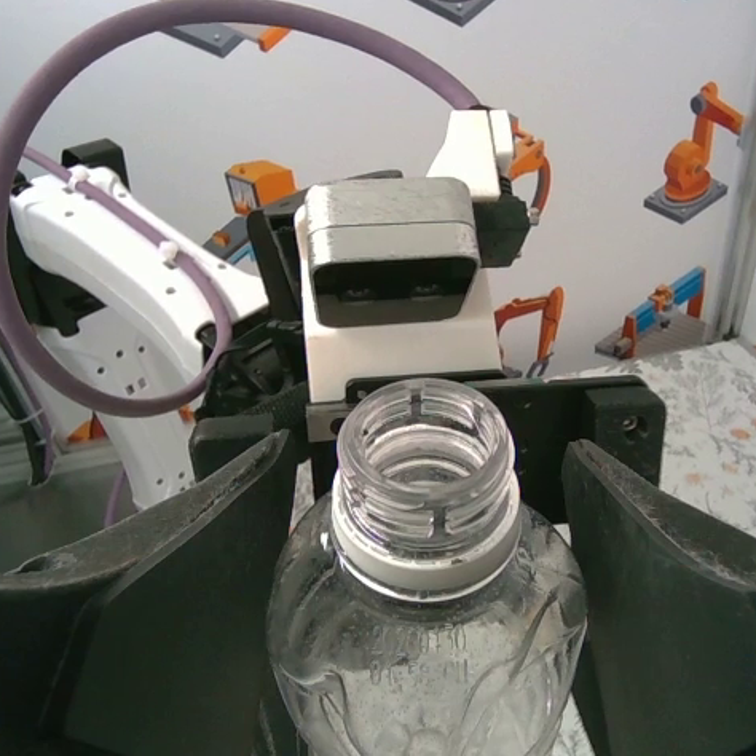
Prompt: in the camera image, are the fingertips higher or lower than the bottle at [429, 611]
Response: higher

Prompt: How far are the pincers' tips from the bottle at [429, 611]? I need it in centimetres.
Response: 5.1

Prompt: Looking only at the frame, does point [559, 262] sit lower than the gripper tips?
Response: no

